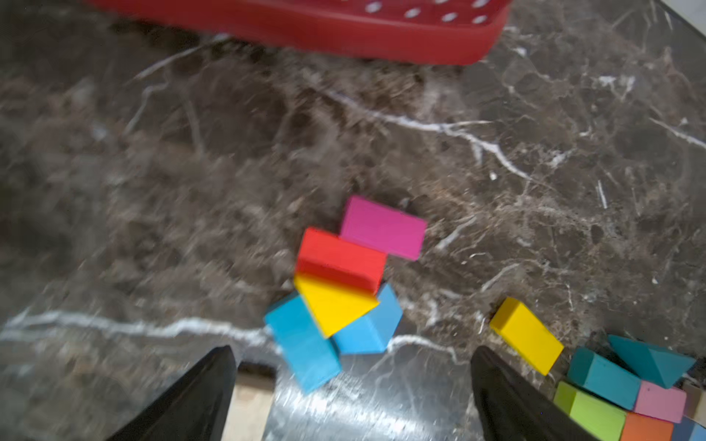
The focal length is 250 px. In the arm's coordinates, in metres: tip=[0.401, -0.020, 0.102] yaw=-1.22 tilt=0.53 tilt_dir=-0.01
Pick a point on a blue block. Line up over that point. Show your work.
Blue block: pixel (310, 352)
Where the gripper would land: (331, 308)
Gap right in the image ≈ -0.013 m
Gap up in the image ≈ -0.032 m
Image right, in the arm's axes = (cos(yaw), sin(yaw)) = (cos(-1.22), sin(-1.22)) = (0.344, -0.939)
Image up, in the arm's axes = (-sin(yaw), cos(yaw)) = (0.939, 0.344)
Move = gap right × image right + gap up × image up = -0.013 × (0.344, -0.939) + (-0.032) × (0.939, 0.344) = (-0.035, 0.001) m
Goal = tip + move = (0.401, -0.020) + (-0.035, 0.001) = (0.366, -0.019) m
Distance to move = √((-0.035)² + 0.001²) = 0.035 m
Lined up to begin with (within 0.02 m)? 0.035 ≥ 0.02, so no
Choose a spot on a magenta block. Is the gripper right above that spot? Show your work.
Magenta block: pixel (376, 225)
Where the gripper would land: (331, 308)
Gap right in the image ≈ 0.034 m
Gap up in the image ≈ 0.049 m
Image right, in the arm's axes = (cos(yaw), sin(yaw)) = (cos(-1.22), sin(-1.22)) = (0.344, -0.939)
Image up, in the arm's axes = (-sin(yaw), cos(yaw)) = (0.939, 0.344)
Move = gap right × image right + gap up × image up = 0.034 × (0.344, -0.939) + 0.049 × (0.939, 0.344) = (0.058, -0.015) m
Goal = tip + move = (0.401, -0.020) + (0.058, -0.015) = (0.459, -0.035) m
Distance to move = √(0.058² + (-0.015)²) = 0.060 m
Lined up (within 0.02 m)? 0.060 ≥ 0.02, so no
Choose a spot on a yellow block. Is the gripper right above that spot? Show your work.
Yellow block: pixel (516, 323)
Where the gripper would land: (331, 308)
Gap right in the image ≈ 0.152 m
Gap up in the image ≈ -0.026 m
Image right, in the arm's axes = (cos(yaw), sin(yaw)) = (cos(-1.22), sin(-1.22)) = (0.344, -0.939)
Image up, in the arm's axes = (-sin(yaw), cos(yaw)) = (0.939, 0.344)
Move = gap right × image right + gap up × image up = 0.152 × (0.344, -0.939) + (-0.026) × (0.939, 0.344) = (0.028, -0.152) m
Goal = tip + move = (0.401, -0.020) + (0.028, -0.152) = (0.429, -0.172) m
Distance to move = √(0.028² + (-0.152)²) = 0.155 m
Lined up (within 0.02 m)? 0.155 ≥ 0.02, so no
